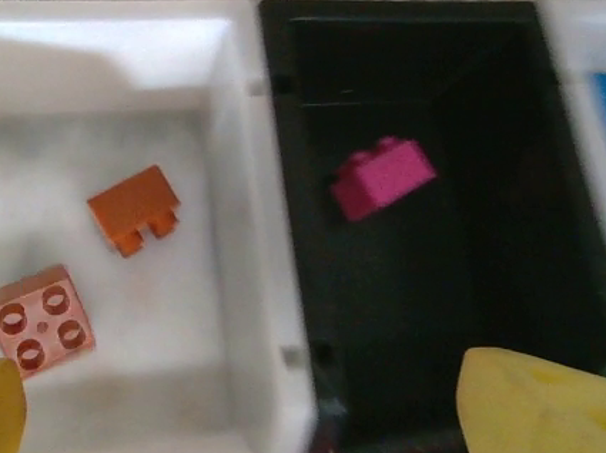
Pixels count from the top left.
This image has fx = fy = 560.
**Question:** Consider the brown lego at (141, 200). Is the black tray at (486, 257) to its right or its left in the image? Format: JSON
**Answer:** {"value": "right"}

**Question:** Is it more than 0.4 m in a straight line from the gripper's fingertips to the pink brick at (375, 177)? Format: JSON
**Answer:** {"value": false}

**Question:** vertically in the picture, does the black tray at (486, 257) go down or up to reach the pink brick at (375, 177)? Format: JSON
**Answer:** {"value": "up"}

